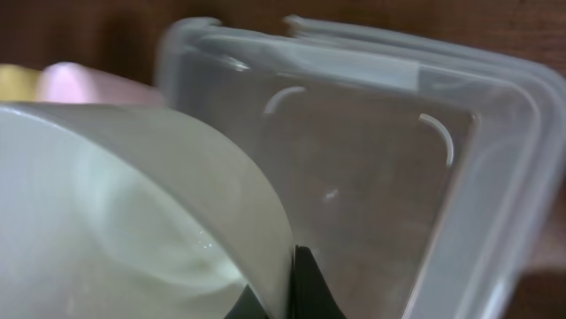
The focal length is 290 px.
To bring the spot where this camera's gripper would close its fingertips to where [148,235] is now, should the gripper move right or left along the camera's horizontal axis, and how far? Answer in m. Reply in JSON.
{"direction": "left", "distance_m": 0.060}

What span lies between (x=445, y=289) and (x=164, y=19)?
1.149ft

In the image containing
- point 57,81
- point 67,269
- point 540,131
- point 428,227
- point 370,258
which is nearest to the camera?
point 67,269

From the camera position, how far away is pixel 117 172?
11.5 cm

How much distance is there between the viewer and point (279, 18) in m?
0.241

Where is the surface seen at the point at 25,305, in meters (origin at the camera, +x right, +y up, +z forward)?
(-0.099, -0.057, 0.110)

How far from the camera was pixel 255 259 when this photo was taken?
7.0cm

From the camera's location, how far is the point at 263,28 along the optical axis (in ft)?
0.814

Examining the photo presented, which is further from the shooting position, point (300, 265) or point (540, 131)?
point (540, 131)

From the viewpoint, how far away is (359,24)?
21.3cm

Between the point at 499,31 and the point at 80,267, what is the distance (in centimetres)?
26.3

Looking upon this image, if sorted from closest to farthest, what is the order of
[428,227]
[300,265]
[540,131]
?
[300,265], [540,131], [428,227]

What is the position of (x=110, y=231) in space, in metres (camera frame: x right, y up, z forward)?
(-0.077, -0.033, 0.129)

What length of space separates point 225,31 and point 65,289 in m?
0.229

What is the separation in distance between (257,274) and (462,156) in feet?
0.592

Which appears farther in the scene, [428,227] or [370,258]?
[370,258]

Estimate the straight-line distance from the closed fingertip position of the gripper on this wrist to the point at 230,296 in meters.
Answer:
0.052

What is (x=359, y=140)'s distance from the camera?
0.221 metres

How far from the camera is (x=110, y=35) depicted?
33.9 centimetres

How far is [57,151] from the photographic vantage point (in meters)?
0.105

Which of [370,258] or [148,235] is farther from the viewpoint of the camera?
[370,258]

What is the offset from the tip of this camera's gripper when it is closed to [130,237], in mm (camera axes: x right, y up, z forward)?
(-68, -1, 35)

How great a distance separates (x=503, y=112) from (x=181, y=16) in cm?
28.7

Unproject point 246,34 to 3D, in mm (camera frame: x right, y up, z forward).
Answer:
(-31, 111, 256)

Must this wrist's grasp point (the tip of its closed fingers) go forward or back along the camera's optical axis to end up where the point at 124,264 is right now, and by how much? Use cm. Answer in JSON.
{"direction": "forward", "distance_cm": 3.9}

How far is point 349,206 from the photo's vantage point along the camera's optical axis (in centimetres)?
22.9

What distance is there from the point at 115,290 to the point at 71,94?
0.654 ft
